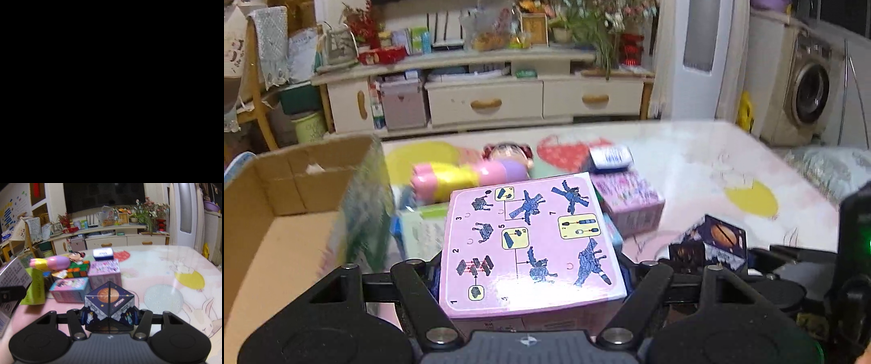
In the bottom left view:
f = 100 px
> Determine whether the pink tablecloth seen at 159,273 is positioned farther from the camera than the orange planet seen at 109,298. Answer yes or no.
Yes.
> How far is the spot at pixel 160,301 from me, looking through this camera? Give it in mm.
173 mm from the camera.
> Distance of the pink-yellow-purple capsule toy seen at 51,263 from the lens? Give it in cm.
23.9 cm from the camera.
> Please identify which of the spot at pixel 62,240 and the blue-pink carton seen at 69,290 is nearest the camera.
I'd say the blue-pink carton seen at 69,290.
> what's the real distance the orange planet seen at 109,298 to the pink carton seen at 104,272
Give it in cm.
Close to 9.9 cm.
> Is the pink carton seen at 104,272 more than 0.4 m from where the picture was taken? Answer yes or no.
No.
